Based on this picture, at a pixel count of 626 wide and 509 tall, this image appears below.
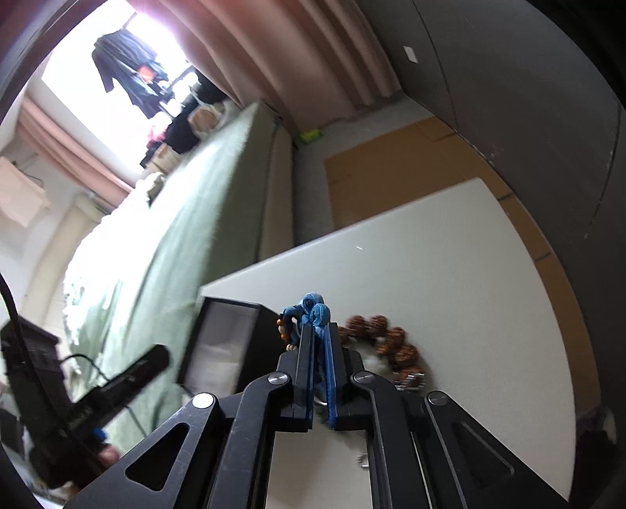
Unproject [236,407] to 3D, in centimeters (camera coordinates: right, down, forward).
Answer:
(-2.6, 4.5, 6.7)

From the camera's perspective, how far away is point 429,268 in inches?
7.94

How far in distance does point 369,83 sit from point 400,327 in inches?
59.57

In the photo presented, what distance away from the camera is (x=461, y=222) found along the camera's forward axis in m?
0.201

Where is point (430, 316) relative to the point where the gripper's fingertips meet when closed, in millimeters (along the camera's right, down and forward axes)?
(93, 3, 53)

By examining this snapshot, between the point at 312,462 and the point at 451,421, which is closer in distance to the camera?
the point at 451,421

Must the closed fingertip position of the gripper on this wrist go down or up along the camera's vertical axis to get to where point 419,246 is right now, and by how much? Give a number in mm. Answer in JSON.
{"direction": "up", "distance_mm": 57}

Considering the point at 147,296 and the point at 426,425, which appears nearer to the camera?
the point at 426,425

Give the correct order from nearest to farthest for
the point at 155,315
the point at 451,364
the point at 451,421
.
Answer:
the point at 451,421 < the point at 451,364 < the point at 155,315

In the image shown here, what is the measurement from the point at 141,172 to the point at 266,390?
7.435 feet

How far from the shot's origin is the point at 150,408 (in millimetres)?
314

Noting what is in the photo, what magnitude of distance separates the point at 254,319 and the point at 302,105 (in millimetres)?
1468

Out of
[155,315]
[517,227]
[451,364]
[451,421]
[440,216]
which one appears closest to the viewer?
[451,421]

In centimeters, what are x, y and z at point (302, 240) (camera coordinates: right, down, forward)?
(-5.8, -11.4, 99.1)

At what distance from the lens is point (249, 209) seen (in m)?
0.674

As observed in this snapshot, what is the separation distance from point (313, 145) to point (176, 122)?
3.403 feet

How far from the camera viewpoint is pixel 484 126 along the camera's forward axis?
22.13 inches

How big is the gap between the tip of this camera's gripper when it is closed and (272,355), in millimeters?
111

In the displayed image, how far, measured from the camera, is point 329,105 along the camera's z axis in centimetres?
123.3

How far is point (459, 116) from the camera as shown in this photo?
69.9cm

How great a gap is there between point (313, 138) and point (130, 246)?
4.207ft

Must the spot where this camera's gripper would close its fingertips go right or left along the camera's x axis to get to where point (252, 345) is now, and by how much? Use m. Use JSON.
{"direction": "left", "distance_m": 0.057}

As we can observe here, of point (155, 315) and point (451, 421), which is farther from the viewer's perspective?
point (155, 315)

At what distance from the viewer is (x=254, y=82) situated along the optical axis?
1.087 meters

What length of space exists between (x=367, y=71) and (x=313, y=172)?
2.429 ft

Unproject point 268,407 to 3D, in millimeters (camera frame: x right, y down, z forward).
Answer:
(-14, 41, 63)

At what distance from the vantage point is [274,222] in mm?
783
